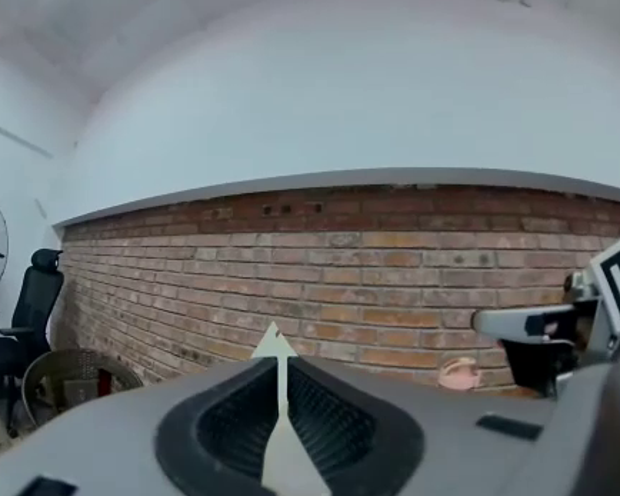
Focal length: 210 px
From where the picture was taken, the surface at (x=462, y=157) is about 52.9 centimeters away.
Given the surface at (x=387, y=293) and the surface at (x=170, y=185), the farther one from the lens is the surface at (x=170, y=185).
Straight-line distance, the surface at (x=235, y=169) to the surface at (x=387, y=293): 65.0 centimeters.
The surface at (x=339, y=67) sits 69.7 centimeters from the camera.
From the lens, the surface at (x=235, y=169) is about 70.0 centimeters away.
